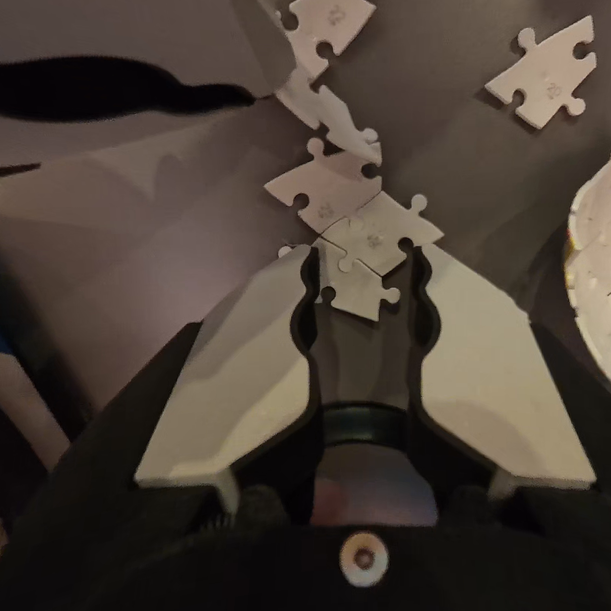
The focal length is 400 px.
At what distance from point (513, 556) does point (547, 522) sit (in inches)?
0.40

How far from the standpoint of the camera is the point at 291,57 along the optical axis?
0.105 metres

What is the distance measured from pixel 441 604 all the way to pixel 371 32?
0.148 metres

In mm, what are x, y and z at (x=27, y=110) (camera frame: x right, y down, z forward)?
(-45, -33, 74)

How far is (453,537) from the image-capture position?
51 mm

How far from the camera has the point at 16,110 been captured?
7.2 centimetres

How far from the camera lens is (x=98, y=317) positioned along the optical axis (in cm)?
16.1

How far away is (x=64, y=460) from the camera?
0.073 meters

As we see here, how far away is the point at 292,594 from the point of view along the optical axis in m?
0.049

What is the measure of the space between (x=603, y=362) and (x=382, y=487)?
9.5 centimetres

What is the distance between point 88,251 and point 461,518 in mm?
146

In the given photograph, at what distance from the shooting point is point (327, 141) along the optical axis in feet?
0.451

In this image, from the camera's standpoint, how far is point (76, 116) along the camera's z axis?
0.262 feet

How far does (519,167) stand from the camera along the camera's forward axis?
13.3 centimetres

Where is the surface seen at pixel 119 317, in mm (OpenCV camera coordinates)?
(-65, 3, 161)

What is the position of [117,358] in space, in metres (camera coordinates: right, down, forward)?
(-0.068, 0.019, 0.166)
